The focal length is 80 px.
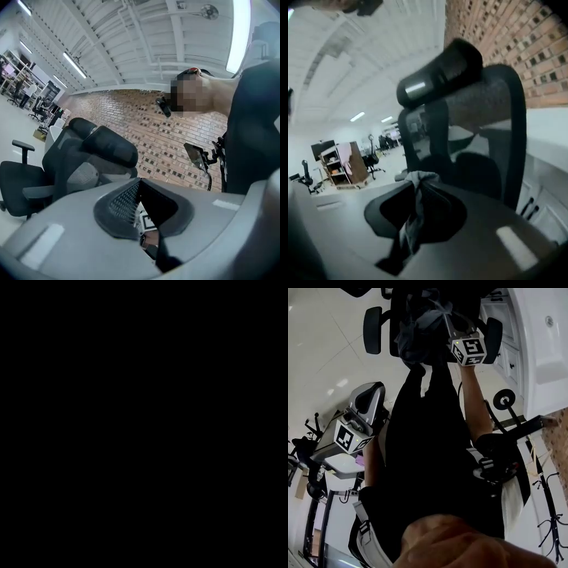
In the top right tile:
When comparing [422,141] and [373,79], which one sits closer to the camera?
[422,141]

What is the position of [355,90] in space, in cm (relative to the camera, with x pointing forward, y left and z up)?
(195.8, 249.0, 175.6)

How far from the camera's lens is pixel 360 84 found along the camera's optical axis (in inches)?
73.14

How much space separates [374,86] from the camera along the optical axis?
7.516ft

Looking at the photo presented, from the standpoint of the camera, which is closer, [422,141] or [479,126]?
[479,126]

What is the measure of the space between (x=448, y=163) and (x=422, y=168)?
4.64 inches

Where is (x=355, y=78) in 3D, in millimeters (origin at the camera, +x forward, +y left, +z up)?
(1493, 2078, 1822)

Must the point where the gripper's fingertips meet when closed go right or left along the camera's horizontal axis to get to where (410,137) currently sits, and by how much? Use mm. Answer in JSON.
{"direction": "left", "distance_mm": 63}

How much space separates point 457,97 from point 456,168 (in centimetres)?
25.0

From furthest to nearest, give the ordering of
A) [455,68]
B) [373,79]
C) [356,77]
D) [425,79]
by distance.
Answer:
1. [373,79]
2. [356,77]
3. [425,79]
4. [455,68]

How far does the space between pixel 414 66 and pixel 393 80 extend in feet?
3.104

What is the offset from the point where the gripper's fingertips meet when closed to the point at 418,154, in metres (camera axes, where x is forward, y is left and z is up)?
(0.248, 0.020, -0.012)

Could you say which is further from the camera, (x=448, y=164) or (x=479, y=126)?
(x=448, y=164)

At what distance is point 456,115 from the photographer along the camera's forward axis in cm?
27.7

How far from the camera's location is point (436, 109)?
31.5cm

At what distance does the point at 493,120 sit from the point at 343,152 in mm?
2035

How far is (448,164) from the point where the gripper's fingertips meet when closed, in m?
0.210

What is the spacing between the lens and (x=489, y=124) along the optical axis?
210mm

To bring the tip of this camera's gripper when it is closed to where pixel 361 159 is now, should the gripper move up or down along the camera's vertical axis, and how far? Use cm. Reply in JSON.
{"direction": "down", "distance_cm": 40.1}

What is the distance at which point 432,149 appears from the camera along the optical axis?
1.057ft

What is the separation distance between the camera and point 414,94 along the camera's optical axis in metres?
0.322

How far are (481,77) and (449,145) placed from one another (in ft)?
0.825

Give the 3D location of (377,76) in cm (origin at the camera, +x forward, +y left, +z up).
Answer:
(193.8, 157.2, 204.8)

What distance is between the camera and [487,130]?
21.6cm

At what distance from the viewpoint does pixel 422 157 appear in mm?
346

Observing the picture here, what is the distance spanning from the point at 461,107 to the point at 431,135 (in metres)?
0.148

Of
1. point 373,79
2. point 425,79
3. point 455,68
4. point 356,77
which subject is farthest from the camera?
point 373,79
